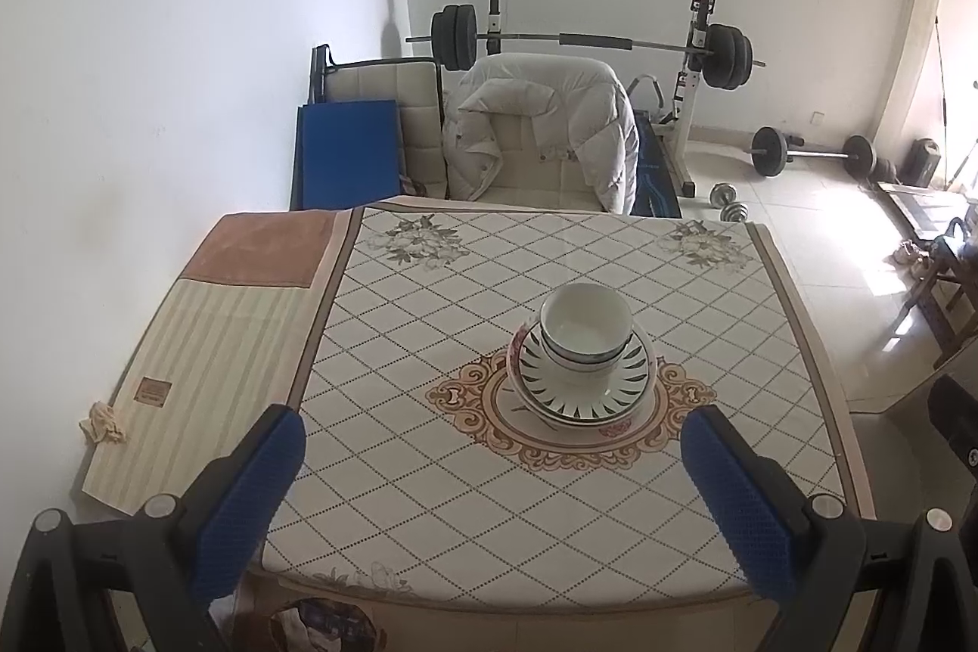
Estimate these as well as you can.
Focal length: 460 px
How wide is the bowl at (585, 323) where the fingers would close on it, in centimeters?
around 11.5 cm

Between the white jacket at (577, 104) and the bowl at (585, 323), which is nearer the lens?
the bowl

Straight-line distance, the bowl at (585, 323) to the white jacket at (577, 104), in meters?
around 0.886 m

